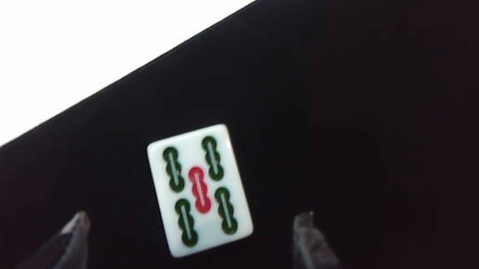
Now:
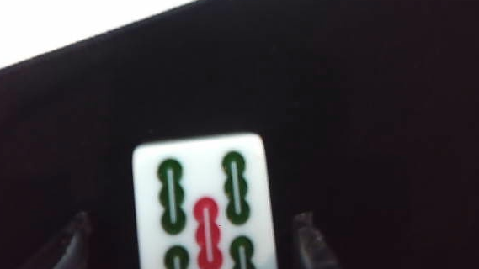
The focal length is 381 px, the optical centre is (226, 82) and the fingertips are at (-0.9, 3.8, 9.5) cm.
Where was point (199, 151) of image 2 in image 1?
[187, 140]
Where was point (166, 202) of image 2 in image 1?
[170, 173]
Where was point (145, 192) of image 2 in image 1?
[157, 169]
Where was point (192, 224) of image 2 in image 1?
[188, 184]
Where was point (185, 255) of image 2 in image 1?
[187, 203]
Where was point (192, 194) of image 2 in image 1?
[186, 166]
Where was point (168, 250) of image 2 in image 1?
[176, 202]
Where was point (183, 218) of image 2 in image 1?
[182, 181]
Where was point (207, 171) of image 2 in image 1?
[193, 151]
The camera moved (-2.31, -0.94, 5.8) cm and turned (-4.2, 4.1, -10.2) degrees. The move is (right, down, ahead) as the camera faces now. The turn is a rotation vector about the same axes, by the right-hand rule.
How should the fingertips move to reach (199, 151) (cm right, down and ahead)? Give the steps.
Same point in image 1: (187, 140)
Lens distortion: small
Without the rotation = (187, 140) rotated by (4.2, -4.1, 10.2) degrees = (152, 102)
Parallax in y = 102 - 151 = -49 px
Pixels from centre = 102 - 82 = 20 px
Depth = (focal length × move down - pixels from centre × move ahead) / parallax = (381 × (-0.94) - 20 × 5.8) / (-49) = (-358.14 - 116) / (-49) = -474.14 / (-49) = 9.7 cm
Right of the camera = (x - centre x) × depth / focal length = (199 - 226) × 9.7 / 381 = -0.7 cm
Down from the camera = (y - centre y) × depth / focal length = (151 - 82) × 9.7 / 381 = 1.8 cm
Offset = (right, down, depth) - fingertips = (-0.7, 1.8, 9.7) - (-0.9, 3.8, 9.5) = (0.2, -2.0, 0.2) cm
Would closing now pinch that exact spot? maybe
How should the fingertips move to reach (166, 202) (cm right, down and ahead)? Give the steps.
Same point in image 1: (170, 173)
Lens distortion: small
Without the rotation = (170, 173) rotated by (4.2, -4.1, 10.2) degrees = (130, 131)
Parallax in y = 131 - 202 = -71 px
Pixels from centre = 131 - 82 = 49 px
Depth = (focal length × move down - pixels from centre × move ahead) / parallax = (381 × (-0.94) - 49 × 5.8) / (-71) = (-358.14 - 284.2) / (-71) = -642.34 / (-71) = 9.0 cm
Right of the camera = (x - centre x) × depth / focal length = (166 - 226) × 9.0 / 381 = -1.4 cm
Down from the camera = (y - centre y) × depth / focal length = (202 - 82) × 9.0 / 381 = 2.8 cm
Offset = (right, down, depth) - fingertips = (-1.4, 2.8, 9.0) - (-0.9, 3.8, 9.5) = (-0.5, -1.0, -0.5) cm
Would closing now pinch that exact spot? maybe
